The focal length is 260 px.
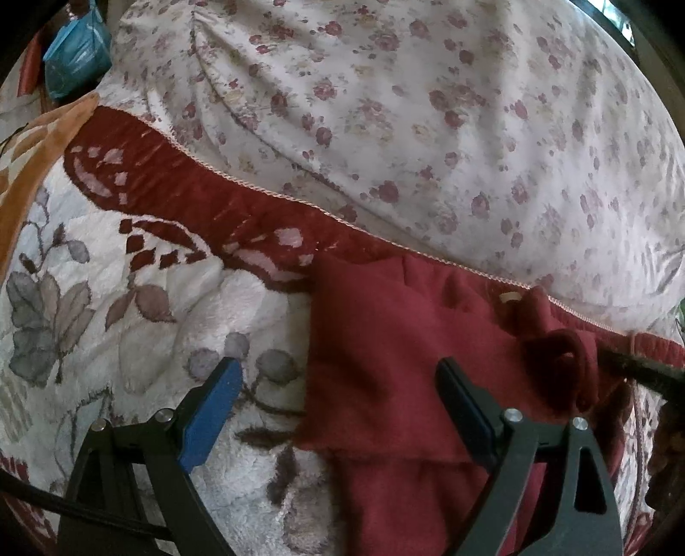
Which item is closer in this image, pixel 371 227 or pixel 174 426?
pixel 174 426

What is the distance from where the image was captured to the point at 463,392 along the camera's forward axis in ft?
0.281

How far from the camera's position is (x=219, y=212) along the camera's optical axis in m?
0.263

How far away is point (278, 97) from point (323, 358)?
0.286 metres

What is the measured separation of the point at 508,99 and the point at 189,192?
40.2 cm

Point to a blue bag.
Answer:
(77, 51)

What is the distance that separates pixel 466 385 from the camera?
0.088 meters

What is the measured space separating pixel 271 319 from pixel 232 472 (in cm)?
11.0

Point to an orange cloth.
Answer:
(34, 170)

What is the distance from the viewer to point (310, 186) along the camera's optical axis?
0.959 feet

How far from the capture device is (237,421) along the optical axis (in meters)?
0.134

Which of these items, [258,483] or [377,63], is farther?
[377,63]

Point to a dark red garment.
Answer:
(385, 342)

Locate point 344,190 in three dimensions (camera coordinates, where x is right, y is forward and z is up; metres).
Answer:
(0.006, 0.286, 0.109)

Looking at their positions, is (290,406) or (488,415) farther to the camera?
(290,406)

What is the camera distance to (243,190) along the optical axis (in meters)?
0.288

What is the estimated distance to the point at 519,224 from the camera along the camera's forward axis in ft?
0.871

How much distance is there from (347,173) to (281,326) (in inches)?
7.35

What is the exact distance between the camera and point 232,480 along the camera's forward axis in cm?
10.9

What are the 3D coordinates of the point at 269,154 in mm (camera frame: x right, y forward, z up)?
(-81, 275, 157)

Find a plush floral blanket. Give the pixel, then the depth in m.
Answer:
(141, 321), 0.165 m
